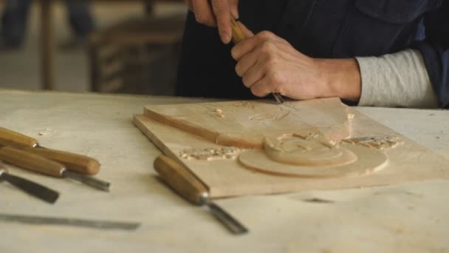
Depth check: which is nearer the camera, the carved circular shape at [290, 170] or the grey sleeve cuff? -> the carved circular shape
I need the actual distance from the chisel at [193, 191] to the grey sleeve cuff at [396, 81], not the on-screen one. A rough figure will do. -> 0.53 meters
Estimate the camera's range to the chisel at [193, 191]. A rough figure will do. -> 1.12 meters
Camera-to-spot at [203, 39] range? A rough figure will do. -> 1.74 meters
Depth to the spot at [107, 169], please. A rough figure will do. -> 1.21 meters
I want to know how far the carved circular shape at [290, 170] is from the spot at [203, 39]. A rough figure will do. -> 0.61 meters
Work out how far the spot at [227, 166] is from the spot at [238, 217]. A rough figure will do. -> 0.11 meters
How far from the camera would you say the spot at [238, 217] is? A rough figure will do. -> 1.09 meters
